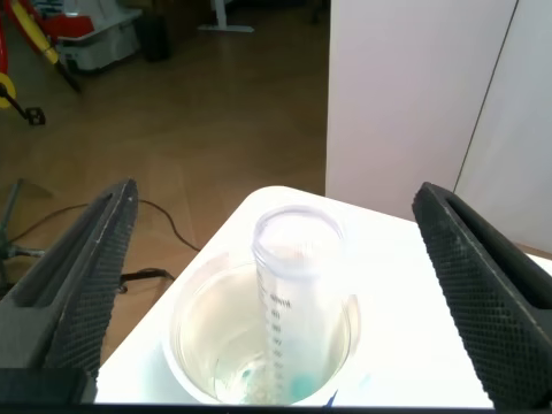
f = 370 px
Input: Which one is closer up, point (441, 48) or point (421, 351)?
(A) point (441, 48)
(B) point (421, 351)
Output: B
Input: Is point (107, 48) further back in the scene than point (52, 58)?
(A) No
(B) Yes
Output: B
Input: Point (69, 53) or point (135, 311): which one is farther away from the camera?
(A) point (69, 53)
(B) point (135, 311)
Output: A
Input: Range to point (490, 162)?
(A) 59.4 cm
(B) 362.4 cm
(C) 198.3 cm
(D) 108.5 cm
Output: D
